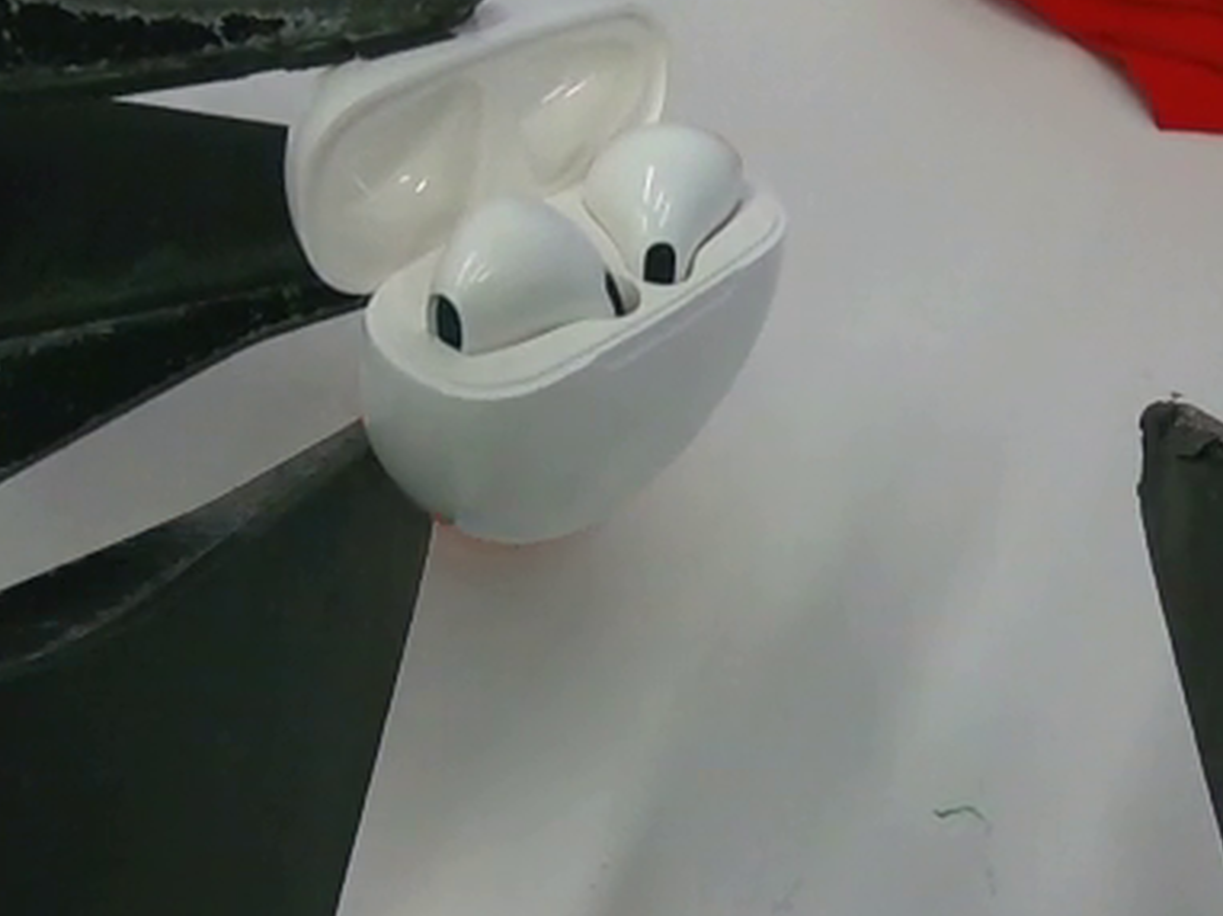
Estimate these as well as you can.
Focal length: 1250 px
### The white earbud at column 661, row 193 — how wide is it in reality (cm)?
about 1.3 cm

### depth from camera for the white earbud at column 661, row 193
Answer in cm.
about 11.9 cm

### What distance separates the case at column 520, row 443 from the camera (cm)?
about 11.4 cm

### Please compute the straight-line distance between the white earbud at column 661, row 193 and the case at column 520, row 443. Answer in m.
about 0.027 m

